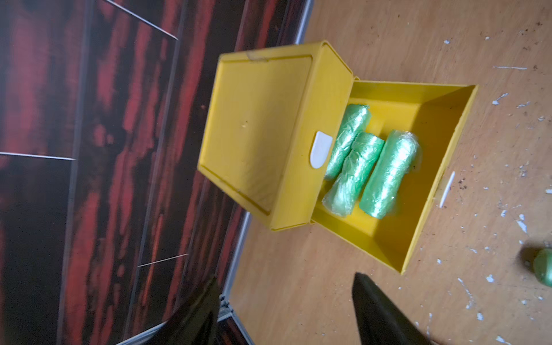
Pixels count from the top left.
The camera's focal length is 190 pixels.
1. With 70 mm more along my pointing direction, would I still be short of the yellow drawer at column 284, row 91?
yes
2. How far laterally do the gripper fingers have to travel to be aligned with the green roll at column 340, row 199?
77 mm to the right
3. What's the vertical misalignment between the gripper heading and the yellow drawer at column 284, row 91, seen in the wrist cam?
69 mm up
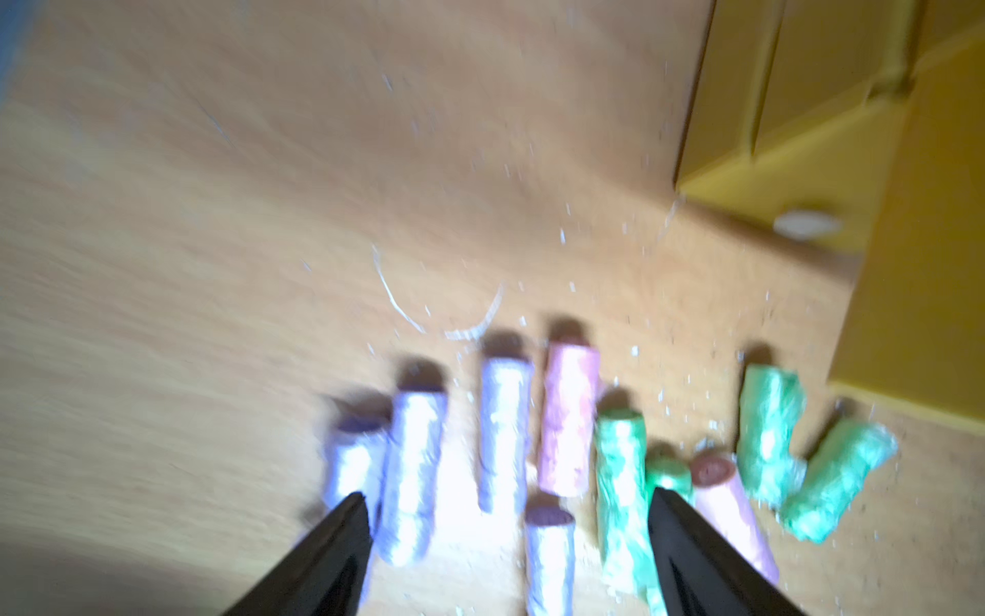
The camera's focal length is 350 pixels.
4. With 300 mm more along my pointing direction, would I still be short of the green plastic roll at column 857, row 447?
no
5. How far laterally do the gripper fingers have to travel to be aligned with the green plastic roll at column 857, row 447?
303 mm to the right
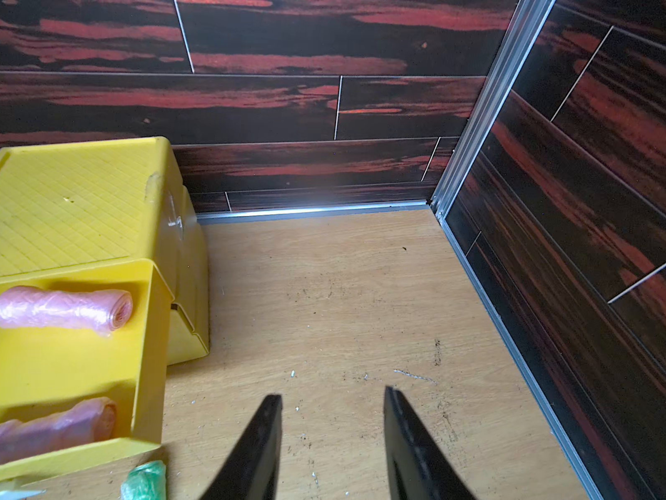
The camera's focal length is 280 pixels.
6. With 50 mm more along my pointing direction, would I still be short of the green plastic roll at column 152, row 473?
yes
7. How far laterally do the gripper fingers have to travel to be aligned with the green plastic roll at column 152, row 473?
197 mm to the left
